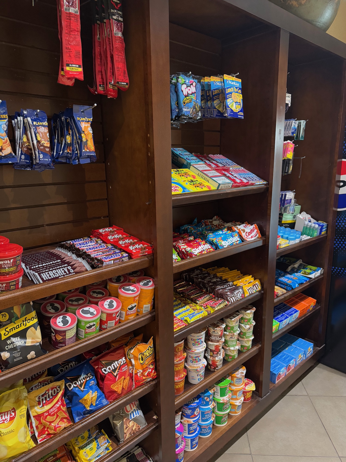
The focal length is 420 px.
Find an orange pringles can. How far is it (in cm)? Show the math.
Position in the image: (128, 300)
Edge pixels: (126, 320), (129, 282)
Apparent span = √((129 − 126)² + (320 − 282)²) = 38 px
Physical span ≈ 11.5 cm
Depth = focal length × physical span ÷ apparent span = 420 × 11.5 ÷ 38 = 127.1 cm
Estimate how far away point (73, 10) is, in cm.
111.4
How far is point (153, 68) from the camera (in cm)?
117.6
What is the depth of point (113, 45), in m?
1.201
